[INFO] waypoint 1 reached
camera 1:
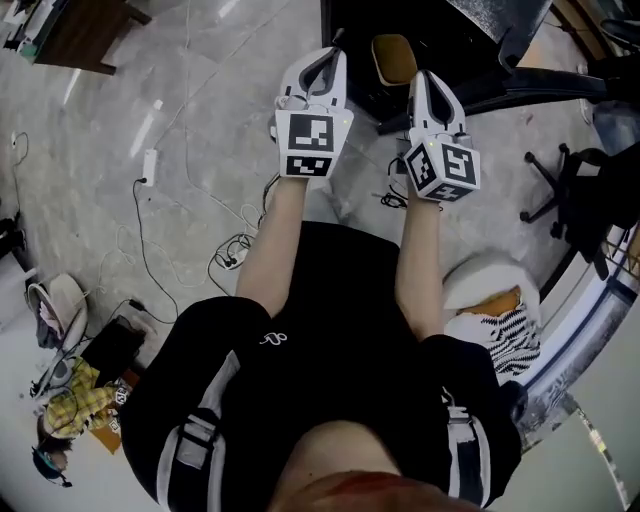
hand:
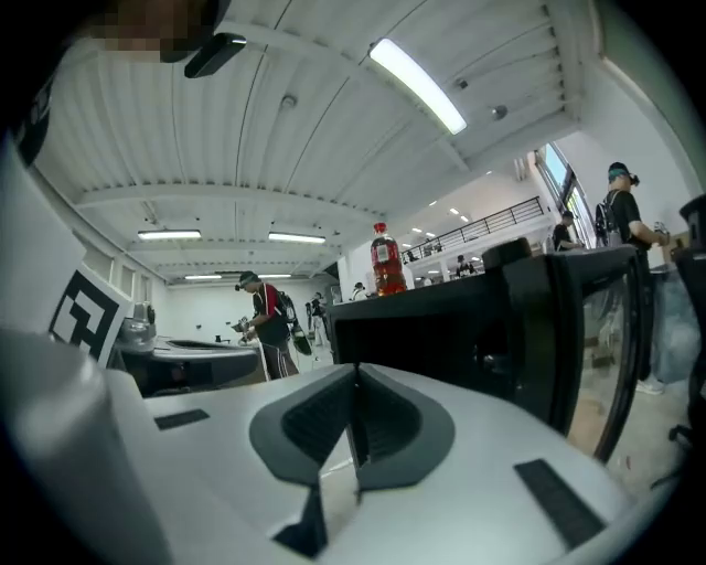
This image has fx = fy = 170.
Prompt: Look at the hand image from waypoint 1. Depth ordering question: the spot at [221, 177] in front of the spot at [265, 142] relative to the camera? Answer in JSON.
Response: {"result": false}

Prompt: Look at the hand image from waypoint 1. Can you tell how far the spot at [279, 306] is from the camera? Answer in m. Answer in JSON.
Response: {"result_m": 1.67}

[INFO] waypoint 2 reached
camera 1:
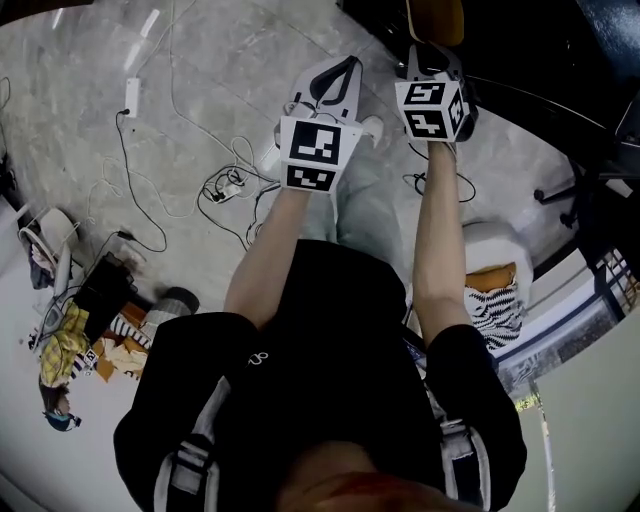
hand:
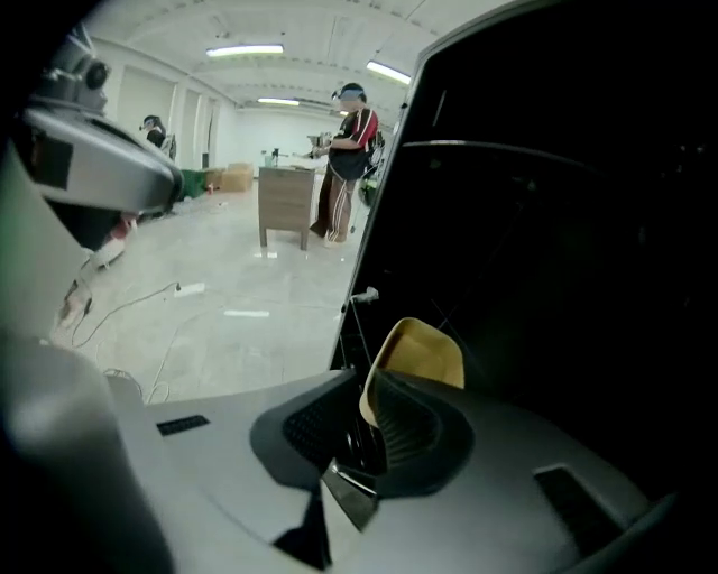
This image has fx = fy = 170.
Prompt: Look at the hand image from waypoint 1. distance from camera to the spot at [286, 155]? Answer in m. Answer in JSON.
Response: {"result_m": 1.64}

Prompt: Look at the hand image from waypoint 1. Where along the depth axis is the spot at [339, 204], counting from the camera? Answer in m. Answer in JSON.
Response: {"result_m": 2.90}

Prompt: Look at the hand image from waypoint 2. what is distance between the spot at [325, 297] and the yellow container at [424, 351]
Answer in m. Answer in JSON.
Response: {"result_m": 1.02}

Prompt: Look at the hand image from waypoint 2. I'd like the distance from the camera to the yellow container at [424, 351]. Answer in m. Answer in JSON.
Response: {"result_m": 0.26}

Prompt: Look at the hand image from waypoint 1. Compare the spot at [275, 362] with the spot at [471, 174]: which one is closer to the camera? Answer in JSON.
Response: {"result": "spot at [275, 362]"}

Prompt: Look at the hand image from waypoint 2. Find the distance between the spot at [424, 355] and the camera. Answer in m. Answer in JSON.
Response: {"result_m": 0.26}

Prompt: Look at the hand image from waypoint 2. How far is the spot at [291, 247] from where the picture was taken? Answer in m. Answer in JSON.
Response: {"result_m": 1.62}

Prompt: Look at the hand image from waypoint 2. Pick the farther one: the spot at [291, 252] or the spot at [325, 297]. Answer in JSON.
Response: {"result": "spot at [291, 252]"}

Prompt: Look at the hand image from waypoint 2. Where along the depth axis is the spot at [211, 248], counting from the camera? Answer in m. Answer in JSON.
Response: {"result_m": 1.30}

